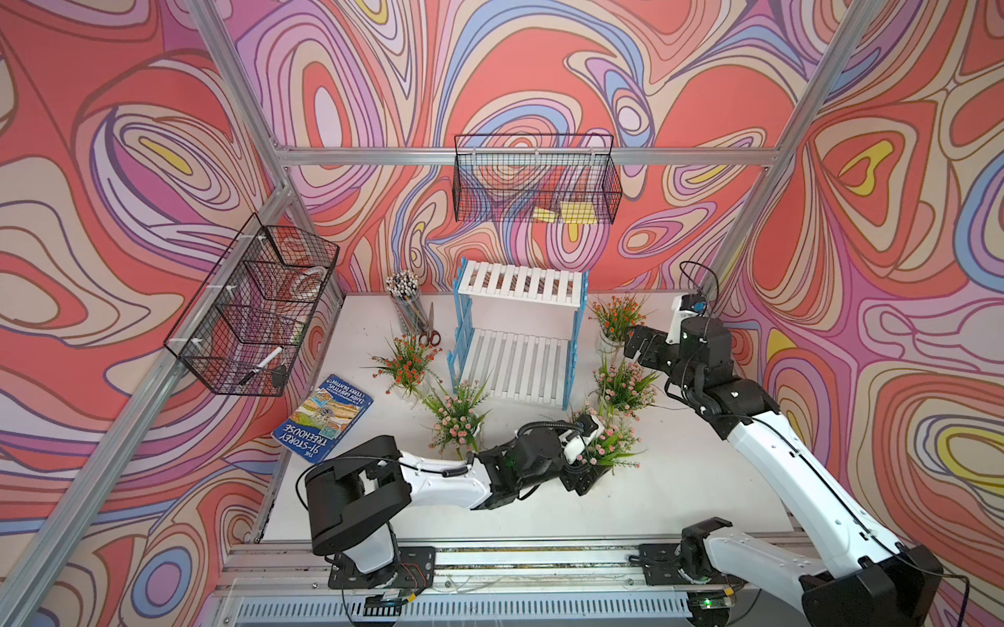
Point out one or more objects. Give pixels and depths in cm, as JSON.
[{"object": "red handled scissors", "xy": [432, 337], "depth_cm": 111.4}, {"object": "pencil cup holder", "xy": [402, 286], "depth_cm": 98.6}, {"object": "aluminium rail front", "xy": [602, 582], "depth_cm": 74.0}]
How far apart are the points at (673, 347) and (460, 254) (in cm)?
70.4
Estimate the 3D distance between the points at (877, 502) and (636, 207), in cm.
80.0
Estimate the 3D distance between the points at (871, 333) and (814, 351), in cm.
13.0
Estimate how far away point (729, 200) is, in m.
1.032
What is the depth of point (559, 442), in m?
0.633
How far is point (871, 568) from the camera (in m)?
0.385
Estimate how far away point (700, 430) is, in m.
0.552
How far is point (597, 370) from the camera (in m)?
0.881
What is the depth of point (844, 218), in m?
0.756
